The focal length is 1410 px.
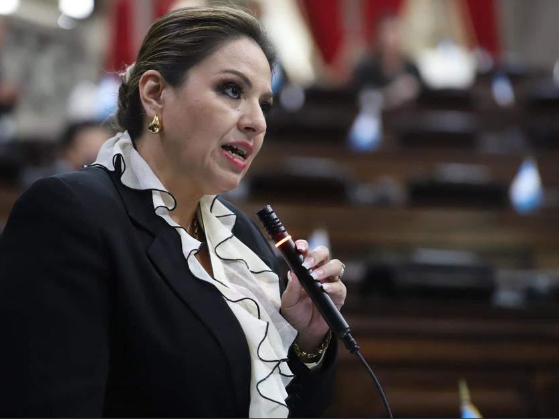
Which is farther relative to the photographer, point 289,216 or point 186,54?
point 289,216

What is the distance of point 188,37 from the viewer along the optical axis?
87.9 inches

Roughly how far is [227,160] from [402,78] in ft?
27.9

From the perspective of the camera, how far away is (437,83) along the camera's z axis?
47.9ft

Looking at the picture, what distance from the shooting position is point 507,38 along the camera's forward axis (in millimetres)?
16016

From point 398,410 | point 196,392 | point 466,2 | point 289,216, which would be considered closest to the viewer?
point 196,392

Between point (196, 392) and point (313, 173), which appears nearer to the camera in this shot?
point (196, 392)

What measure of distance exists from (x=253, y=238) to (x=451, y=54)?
13.5 metres

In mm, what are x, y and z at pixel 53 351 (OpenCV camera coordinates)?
(-285, 178, 1776)

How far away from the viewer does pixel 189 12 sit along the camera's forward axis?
2292 mm

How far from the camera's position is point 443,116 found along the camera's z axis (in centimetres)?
942

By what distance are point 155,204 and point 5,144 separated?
5941mm

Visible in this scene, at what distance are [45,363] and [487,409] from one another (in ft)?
6.05

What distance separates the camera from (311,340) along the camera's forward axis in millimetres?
2370

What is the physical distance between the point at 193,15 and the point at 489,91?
8.72 metres

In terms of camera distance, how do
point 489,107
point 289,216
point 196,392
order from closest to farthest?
1. point 196,392
2. point 289,216
3. point 489,107

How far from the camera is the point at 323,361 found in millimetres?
2389

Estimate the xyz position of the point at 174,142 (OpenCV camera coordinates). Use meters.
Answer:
(-0.17, -0.11, 2.23)

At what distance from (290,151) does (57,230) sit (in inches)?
238

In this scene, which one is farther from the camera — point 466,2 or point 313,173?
point 466,2

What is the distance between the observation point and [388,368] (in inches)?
136

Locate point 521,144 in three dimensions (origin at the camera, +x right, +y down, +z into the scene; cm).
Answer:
(147, -40, 860)

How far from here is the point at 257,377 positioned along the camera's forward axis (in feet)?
6.66
